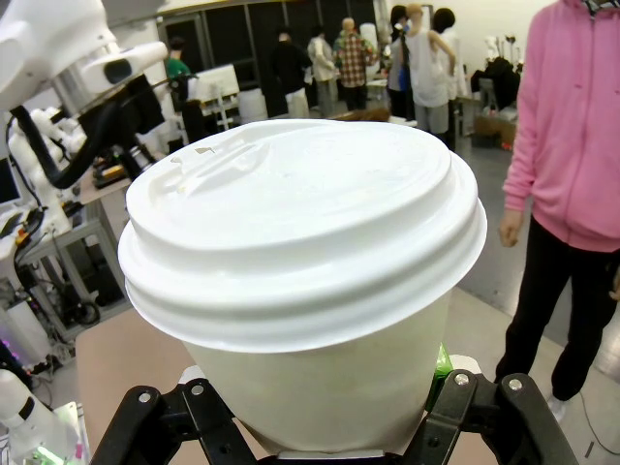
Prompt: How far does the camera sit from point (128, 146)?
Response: 0.34m

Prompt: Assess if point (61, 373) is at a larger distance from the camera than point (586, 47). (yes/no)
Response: Yes

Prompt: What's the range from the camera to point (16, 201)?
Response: 2.13m

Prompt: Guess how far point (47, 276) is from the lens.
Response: 1.83m

